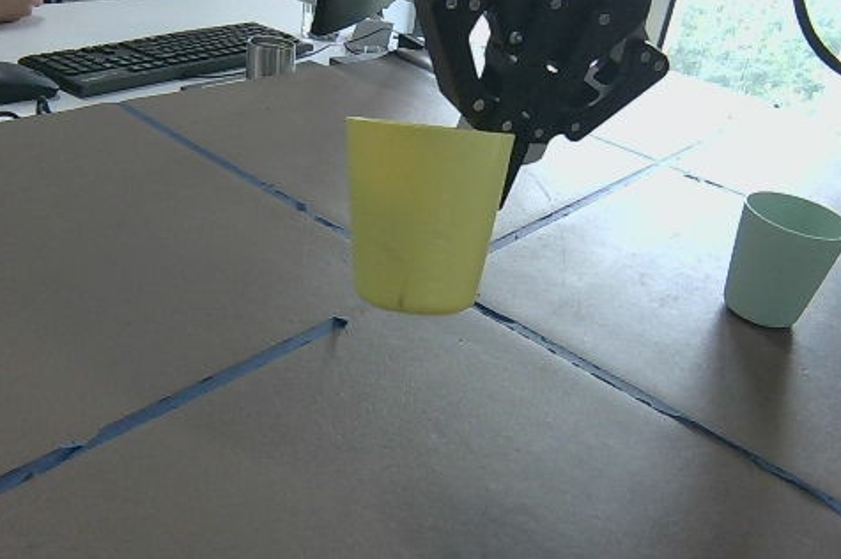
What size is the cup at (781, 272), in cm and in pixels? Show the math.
Physical size ≈ 10.0 cm
Opposite edges: (767, 325), (803, 199)
Size in pixels = √((803 - 767)² + (325 - 199)²) = 131 px
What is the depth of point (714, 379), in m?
0.539
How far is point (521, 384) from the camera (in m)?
0.500
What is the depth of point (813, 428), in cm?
50.8
